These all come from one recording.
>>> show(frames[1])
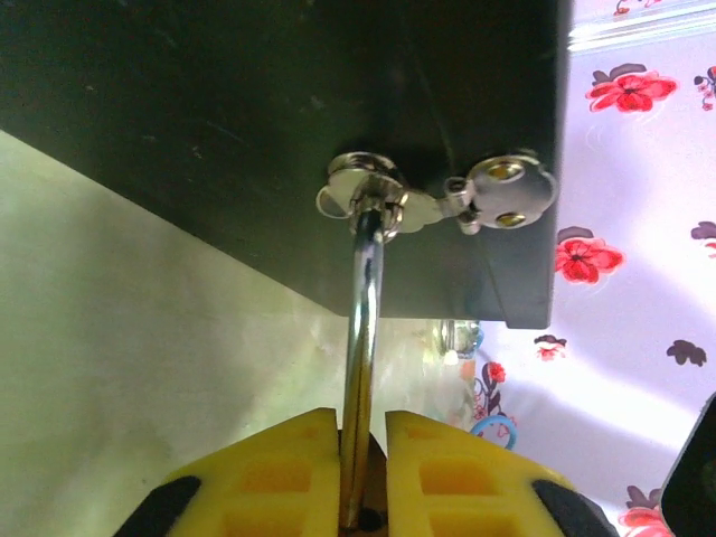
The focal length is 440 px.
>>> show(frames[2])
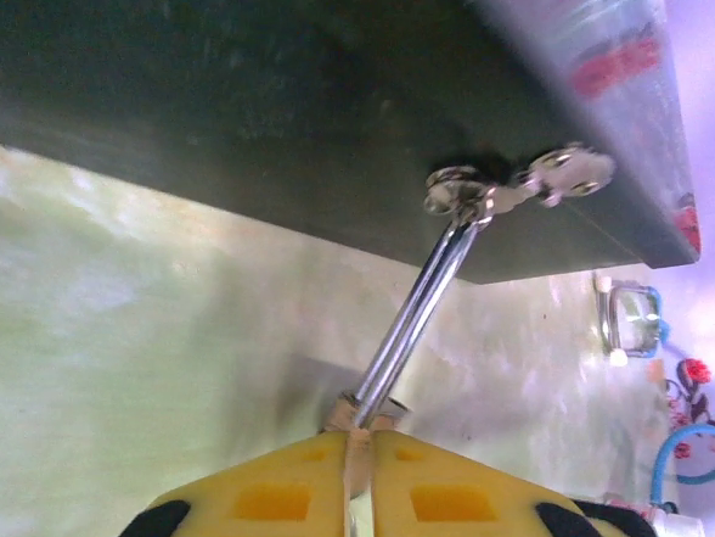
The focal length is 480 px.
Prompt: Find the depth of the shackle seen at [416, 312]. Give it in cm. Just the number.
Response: 9.9

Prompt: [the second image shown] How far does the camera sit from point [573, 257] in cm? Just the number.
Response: 17.0

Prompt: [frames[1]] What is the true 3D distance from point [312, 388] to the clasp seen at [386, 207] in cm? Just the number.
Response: 11.5

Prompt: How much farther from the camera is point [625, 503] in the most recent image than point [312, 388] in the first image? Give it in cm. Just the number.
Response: 17.9

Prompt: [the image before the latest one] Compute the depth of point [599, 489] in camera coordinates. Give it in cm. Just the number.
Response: 56.8

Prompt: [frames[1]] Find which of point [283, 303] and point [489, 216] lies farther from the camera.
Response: point [283, 303]

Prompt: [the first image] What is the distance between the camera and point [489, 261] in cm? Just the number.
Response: 10.4

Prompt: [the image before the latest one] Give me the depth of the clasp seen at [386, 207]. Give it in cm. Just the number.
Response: 7.3

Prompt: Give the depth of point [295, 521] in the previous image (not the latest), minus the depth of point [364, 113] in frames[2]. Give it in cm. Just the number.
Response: -2.2

